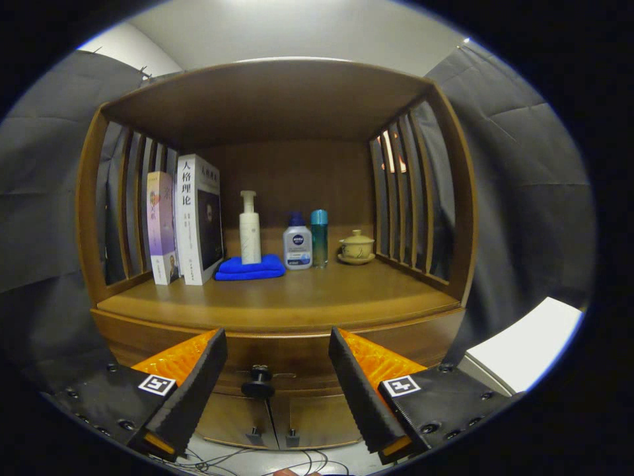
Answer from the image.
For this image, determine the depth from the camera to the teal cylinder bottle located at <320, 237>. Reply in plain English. The estimated depth of the teal cylinder bottle located at <320, 237> from the camera is 45.7 cm.
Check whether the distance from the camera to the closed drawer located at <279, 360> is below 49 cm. Yes.
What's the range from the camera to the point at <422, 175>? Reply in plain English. The point at <422, 175> sits 33.4 cm from the camera.
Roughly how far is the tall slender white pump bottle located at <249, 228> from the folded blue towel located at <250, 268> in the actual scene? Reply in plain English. The distance separating the tall slender white pump bottle located at <249, 228> and the folded blue towel located at <250, 268> is roughly 10.4 cm.
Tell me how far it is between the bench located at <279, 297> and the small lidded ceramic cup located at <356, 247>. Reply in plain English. The bench located at <279, 297> and the small lidded ceramic cup located at <356, 247> are 23.5 cm apart.
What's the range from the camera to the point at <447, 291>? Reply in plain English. In this image, the depth of the point at <447, 291> is roughly 26.9 cm.
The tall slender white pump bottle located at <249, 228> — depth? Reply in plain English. From the viewpoint of this photo, the tall slender white pump bottle located at <249, 228> is 43.2 cm away.
